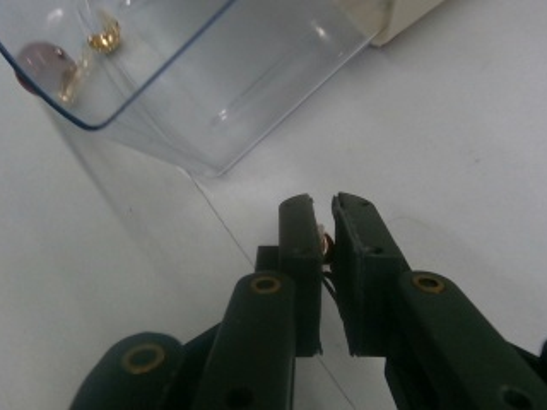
What distance is the surface at (x=57, y=181) from the camera at? Use centimeters. Digits only.
14.8
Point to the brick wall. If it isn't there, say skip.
skip
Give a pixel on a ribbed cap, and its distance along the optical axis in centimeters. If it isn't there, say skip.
skip
Locate the open drawer and estimate the distance from the camera (centimeters). If it isn't there, say skip.
(x=185, y=94), 15.1 centimeters
If I'm looking through this camera, how far away is the surface at (x=81, y=364)? Use centimeters. Digits only.
12.7
